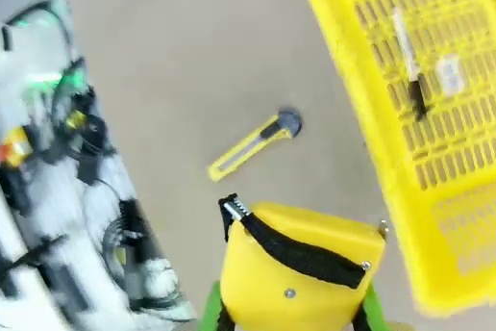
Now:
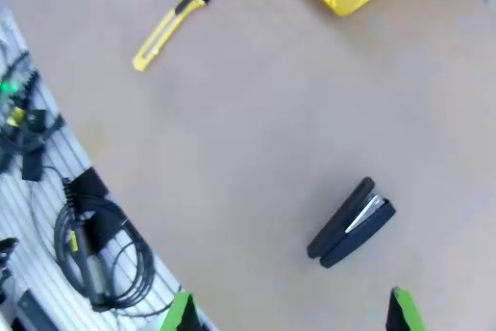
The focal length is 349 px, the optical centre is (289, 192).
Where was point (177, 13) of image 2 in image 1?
[262, 138]
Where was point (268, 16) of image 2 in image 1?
[351, 173]
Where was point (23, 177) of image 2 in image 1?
[77, 177]
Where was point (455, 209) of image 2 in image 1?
out of view
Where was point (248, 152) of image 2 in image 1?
hidden
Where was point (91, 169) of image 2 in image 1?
hidden
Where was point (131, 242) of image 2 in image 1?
[172, 268]
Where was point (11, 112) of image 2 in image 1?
[71, 113]
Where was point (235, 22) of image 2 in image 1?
[317, 167]
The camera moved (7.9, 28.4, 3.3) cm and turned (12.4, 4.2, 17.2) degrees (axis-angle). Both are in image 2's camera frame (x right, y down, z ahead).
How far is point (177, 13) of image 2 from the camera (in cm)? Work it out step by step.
In image 1: (262, 138)
Lens distortion: too large to triangulate
Depth ≈ 41.1 cm
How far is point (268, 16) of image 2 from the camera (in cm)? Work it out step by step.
In image 1: (351, 173)
Lens distortion: too large to triangulate
Depth ≈ 41.8 cm
